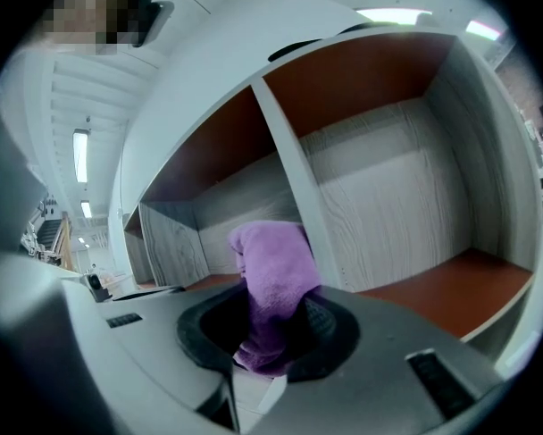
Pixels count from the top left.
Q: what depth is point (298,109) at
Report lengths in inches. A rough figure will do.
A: 5 inches
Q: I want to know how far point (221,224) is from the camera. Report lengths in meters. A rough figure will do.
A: 0.29 meters
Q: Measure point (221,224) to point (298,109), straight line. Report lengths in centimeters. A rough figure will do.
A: 26 centimeters
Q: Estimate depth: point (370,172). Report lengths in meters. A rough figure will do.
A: 0.17 meters
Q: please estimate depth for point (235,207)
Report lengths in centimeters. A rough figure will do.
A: 27 centimeters
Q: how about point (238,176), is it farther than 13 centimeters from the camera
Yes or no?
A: yes
